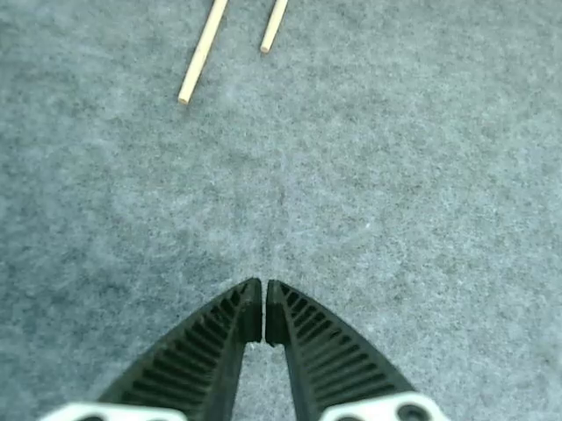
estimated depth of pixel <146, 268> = 16.7 centimeters
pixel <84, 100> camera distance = 19.6 centimeters
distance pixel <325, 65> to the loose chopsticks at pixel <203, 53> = 6.9 centimeters
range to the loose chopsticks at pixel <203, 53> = 21.7 centimeters
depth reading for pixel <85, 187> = 17.8 centimeters
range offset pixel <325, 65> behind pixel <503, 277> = 3.4 centimeters
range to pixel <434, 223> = 20.1 centimeters
